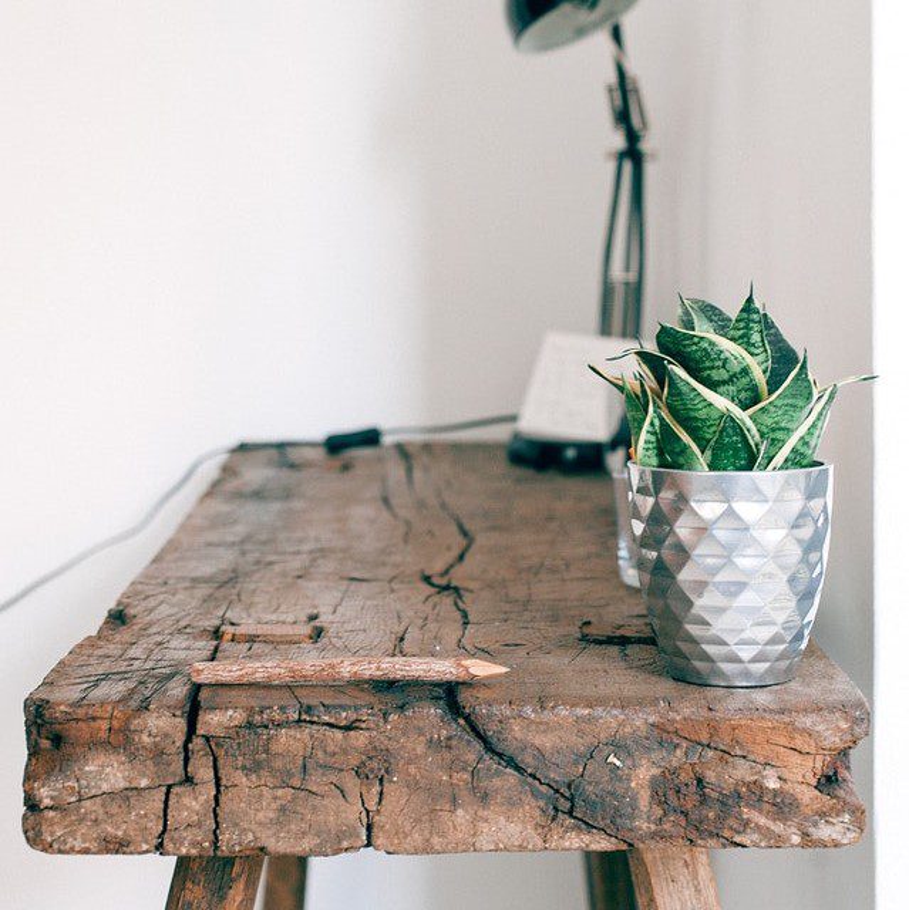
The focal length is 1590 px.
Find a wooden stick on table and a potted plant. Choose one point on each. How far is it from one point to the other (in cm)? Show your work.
Wooden stick on table: at (343, 671), depth ~ 87.1 cm
Potted plant: at (727, 492), depth ~ 84.0 cm
Difference in the image plane ~ 22.7 cm
Depth difference = 87.1 - 84.0 = 3.1 cm
Straight-line distance = sqrt(difference in the image plane**2 + depth difference**2) = sqrt(22.7**2 + 3.1**2) = 22.9 cm
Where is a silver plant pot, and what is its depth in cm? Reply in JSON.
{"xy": [731, 568], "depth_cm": 84.6}
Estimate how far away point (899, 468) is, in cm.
93.2
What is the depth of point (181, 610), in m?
1.024
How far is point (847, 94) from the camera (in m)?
0.976
